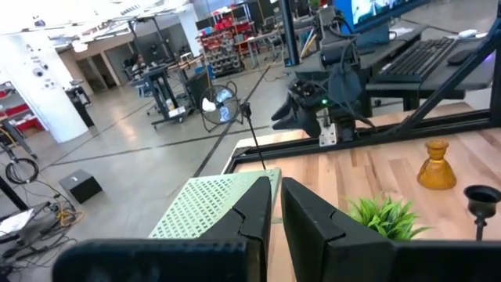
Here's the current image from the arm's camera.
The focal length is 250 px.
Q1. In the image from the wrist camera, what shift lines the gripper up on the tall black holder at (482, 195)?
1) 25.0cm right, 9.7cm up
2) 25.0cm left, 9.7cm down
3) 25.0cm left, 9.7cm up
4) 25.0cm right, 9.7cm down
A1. 4) 25.0cm right, 9.7cm down

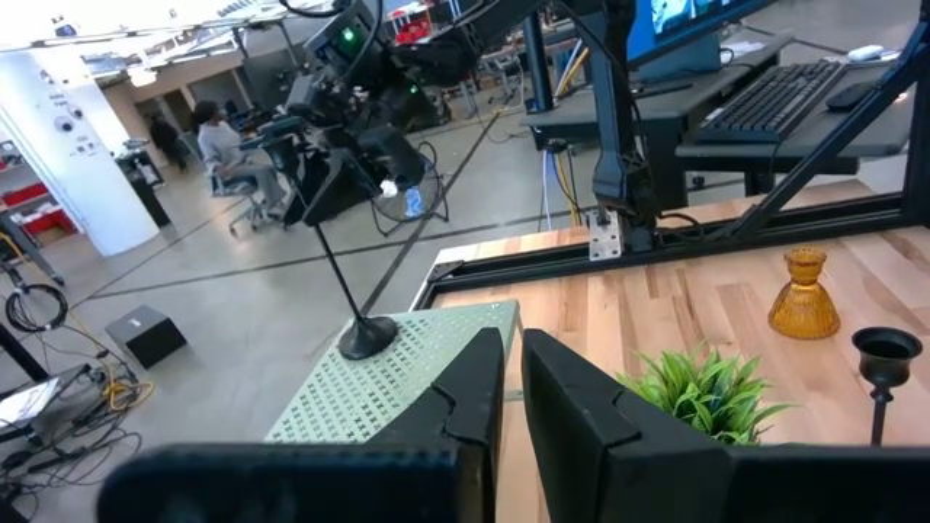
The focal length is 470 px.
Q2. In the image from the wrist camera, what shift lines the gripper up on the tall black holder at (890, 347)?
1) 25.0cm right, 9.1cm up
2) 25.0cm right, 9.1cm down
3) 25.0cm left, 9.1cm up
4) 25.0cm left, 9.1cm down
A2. 2) 25.0cm right, 9.1cm down

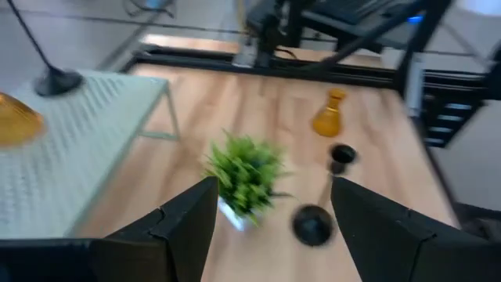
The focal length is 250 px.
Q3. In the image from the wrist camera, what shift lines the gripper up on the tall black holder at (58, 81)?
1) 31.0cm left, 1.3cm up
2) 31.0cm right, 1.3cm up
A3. 1) 31.0cm left, 1.3cm up

